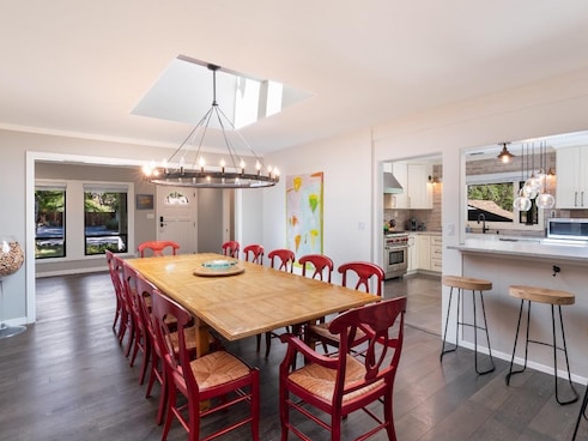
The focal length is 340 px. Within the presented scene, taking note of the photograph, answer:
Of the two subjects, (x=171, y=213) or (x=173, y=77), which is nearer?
(x=173, y=77)

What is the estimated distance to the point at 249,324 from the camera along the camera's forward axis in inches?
73.2

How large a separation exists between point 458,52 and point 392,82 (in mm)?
602

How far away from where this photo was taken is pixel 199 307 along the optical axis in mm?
2184

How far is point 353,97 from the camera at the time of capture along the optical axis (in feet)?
9.99

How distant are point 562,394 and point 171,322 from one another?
3.04m

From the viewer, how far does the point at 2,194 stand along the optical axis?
4103 mm

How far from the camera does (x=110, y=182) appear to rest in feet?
24.4

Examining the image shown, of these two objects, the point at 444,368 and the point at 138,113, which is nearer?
the point at 444,368

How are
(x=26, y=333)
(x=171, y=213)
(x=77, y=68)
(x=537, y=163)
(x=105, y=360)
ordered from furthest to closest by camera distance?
(x=171, y=213), (x=537, y=163), (x=26, y=333), (x=105, y=360), (x=77, y=68)

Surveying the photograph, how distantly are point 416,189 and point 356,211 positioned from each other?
9.60ft

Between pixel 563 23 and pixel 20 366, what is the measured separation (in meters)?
4.68

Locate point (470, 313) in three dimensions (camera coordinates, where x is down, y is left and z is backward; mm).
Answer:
(892, -1706, -3214)

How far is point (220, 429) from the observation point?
2141 millimetres

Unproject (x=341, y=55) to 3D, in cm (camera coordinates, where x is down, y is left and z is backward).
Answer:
(-111, -32, -222)

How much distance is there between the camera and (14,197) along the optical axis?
4.16 m

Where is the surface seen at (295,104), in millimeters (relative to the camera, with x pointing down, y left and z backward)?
(-1151, -18, -3321)

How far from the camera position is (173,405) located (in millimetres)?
1992

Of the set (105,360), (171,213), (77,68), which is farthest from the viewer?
(171,213)

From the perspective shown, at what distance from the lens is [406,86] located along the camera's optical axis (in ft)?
9.03

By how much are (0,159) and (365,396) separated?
4.71 meters

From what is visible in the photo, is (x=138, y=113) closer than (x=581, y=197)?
Yes

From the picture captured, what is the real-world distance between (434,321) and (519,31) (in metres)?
3.09
